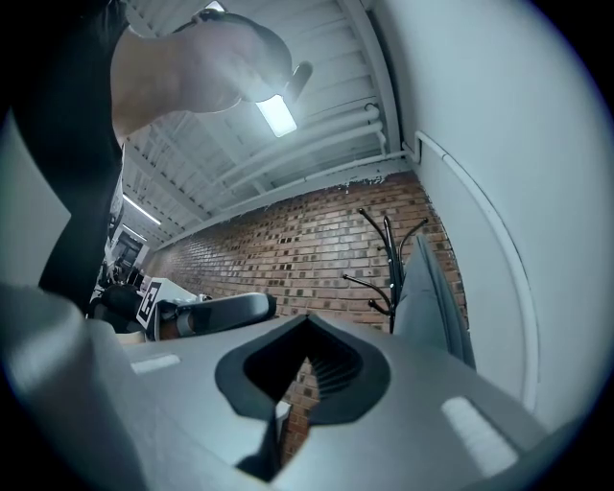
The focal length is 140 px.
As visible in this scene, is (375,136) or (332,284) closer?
(332,284)

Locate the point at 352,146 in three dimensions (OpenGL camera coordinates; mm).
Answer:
(477, 1058, -1357)

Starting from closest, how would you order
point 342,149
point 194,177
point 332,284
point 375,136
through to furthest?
point 332,284 < point 375,136 < point 342,149 < point 194,177

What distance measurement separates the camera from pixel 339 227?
1.04 metres

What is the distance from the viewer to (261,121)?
48.25 inches

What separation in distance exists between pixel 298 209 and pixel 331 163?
0.76m

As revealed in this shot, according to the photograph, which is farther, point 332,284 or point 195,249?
point 195,249

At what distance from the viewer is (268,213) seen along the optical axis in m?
1.57

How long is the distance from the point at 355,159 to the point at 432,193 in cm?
98.8

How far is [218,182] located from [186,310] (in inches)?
80.07

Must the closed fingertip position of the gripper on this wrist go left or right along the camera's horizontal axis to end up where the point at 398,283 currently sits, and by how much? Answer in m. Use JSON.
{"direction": "right", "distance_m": 0.312}

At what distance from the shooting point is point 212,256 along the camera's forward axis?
5.425ft

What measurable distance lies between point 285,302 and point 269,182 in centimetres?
164.9

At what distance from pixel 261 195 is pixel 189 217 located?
2.61 metres

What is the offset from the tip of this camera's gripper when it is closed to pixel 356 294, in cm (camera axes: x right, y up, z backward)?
(26.8, -22.1, -63.7)

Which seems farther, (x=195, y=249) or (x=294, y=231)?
(x=195, y=249)

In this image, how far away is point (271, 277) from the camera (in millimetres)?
1064

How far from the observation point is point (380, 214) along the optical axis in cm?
94.7

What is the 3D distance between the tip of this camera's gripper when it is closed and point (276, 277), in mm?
978

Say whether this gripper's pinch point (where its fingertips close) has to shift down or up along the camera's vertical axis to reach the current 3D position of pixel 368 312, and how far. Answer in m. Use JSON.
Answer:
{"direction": "down", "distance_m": 0.292}

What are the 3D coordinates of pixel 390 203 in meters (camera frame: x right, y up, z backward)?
(0.600, 0.295, -0.953)

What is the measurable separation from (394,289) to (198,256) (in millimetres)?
2419

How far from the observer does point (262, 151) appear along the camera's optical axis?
1283mm

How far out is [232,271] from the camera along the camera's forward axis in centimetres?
130.6

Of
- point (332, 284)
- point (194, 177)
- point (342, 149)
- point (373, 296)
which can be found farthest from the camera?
point (194, 177)

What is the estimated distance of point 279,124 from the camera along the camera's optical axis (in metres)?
0.91

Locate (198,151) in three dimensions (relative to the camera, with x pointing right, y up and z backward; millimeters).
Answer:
(-1529, 1285, -1530)
